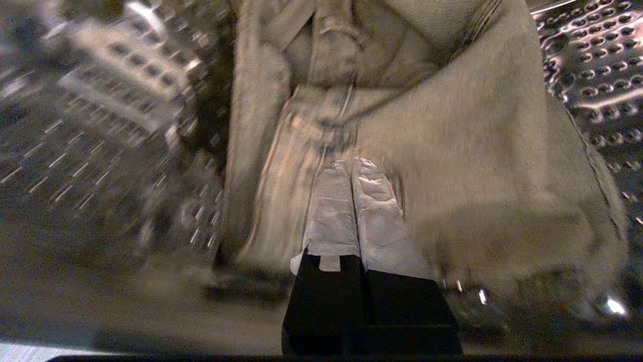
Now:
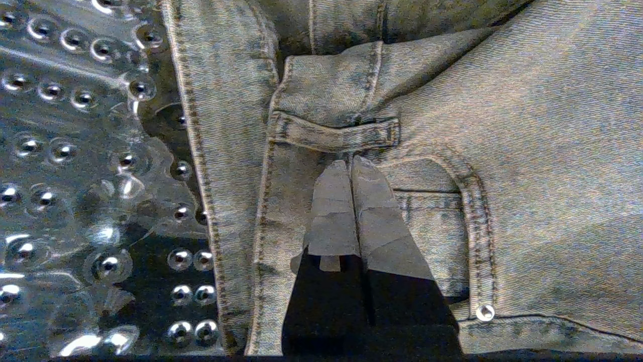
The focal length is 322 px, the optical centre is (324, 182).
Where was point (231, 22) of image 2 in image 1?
[270, 62]
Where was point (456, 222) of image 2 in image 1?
hidden
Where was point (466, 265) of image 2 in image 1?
hidden
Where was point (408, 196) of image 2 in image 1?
hidden
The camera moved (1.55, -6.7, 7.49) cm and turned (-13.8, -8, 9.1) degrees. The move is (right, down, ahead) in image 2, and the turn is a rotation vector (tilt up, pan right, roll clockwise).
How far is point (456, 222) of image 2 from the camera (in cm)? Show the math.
Match in image 1: hidden, so can't triangulate
Depth by eye ≈ 15.4 cm
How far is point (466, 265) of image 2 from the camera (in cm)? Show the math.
Match in image 1: hidden, so can't triangulate
Depth by eye ≈ 15.3 cm
